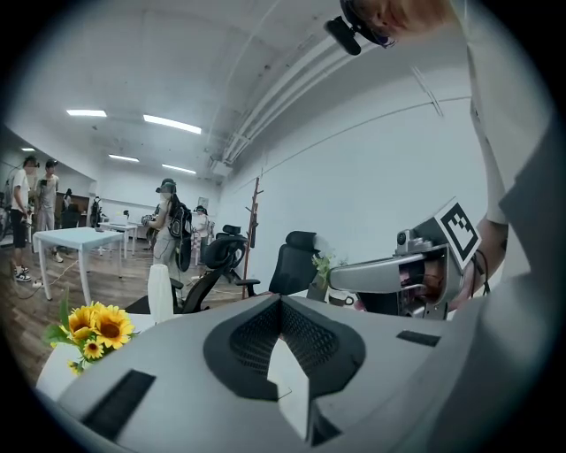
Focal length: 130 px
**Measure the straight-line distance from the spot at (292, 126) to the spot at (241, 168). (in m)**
2.14 m.

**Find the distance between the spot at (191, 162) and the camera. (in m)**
4.63 m.

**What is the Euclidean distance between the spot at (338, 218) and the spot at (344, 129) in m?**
0.91 m.

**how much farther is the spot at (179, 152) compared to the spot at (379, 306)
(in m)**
3.79 m.

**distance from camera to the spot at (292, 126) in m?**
1.82 m.

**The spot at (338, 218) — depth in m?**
1.09 m.

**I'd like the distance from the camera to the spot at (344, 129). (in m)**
1.09 m.

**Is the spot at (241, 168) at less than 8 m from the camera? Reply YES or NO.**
YES.

